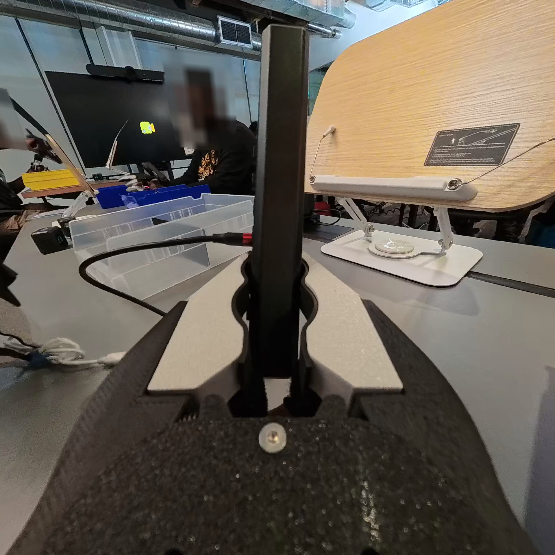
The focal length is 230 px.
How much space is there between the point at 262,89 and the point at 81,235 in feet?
1.654

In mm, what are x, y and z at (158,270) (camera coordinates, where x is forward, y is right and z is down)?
(356, -181, -11)

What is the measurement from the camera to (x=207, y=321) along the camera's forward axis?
84 millimetres

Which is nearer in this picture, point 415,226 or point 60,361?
point 60,361

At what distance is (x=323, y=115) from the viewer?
0.395 m

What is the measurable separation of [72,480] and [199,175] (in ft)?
5.246

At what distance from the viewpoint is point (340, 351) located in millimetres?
73

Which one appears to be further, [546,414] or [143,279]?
[143,279]

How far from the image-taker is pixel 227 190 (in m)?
1.232

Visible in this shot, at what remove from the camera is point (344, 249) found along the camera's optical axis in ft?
1.429

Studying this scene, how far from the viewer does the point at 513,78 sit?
0.225 meters

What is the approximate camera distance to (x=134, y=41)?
3869mm

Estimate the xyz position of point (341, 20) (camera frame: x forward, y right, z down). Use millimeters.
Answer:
(3974, 1093, -4393)

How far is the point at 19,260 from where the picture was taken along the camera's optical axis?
58.5 centimetres

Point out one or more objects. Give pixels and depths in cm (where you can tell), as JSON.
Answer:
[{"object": "rigid black hub", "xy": [282, 150], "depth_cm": 10.6}, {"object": "black cable", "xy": [144, 249]}]

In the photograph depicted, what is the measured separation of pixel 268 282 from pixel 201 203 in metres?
0.542

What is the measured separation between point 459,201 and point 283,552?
30.4 cm

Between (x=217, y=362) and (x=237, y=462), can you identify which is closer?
(x=237, y=462)
